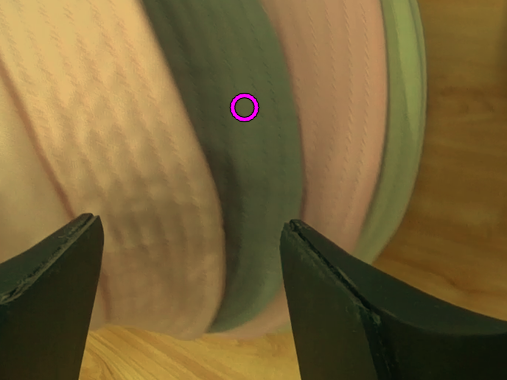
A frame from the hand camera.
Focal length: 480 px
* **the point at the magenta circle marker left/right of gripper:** right
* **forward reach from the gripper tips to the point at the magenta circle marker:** 0.05 m
